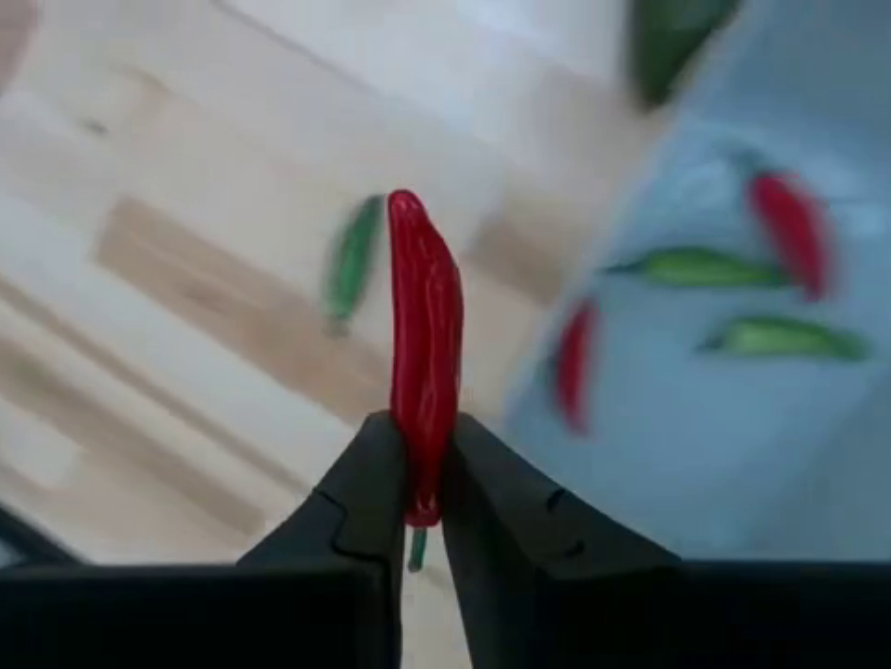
Q1. The small red chili near (786, 207) length?
A1. Around 5.1 centimetres long.

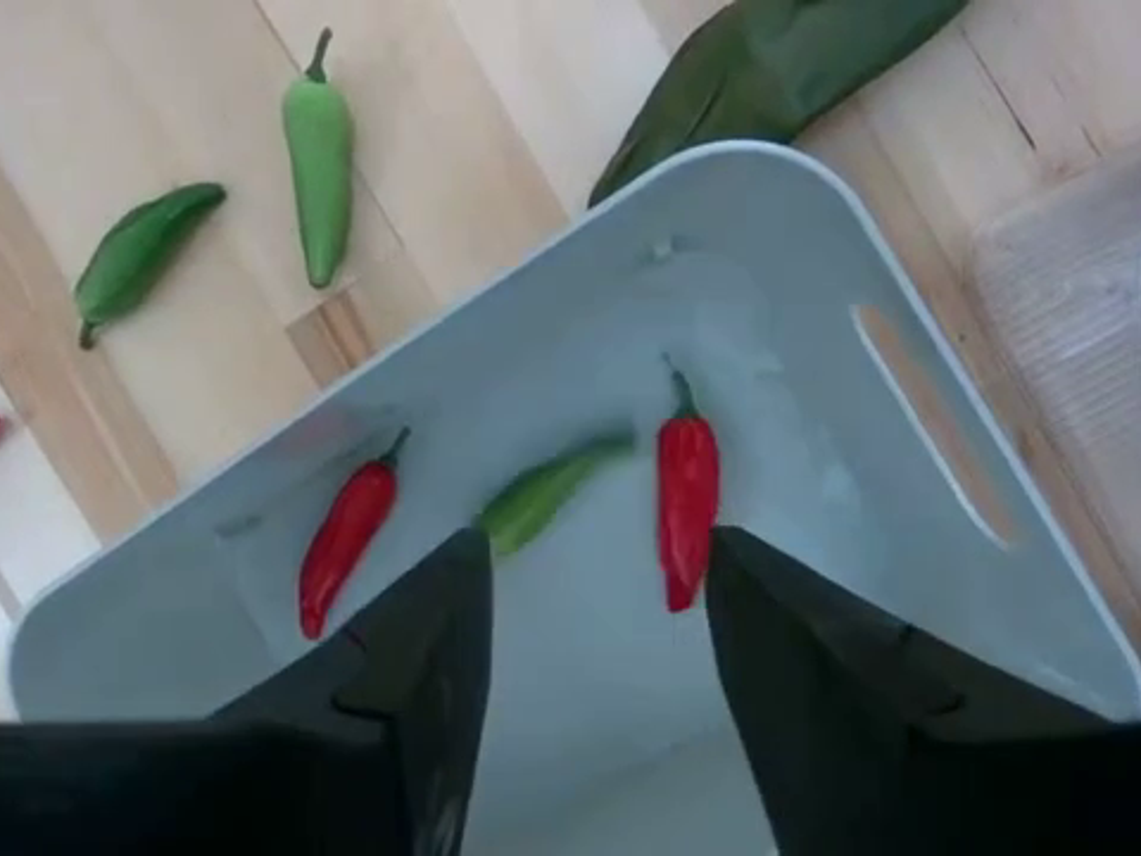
Q2. The green chili near (141, 248) length?
A2. Around 5.0 centimetres long.

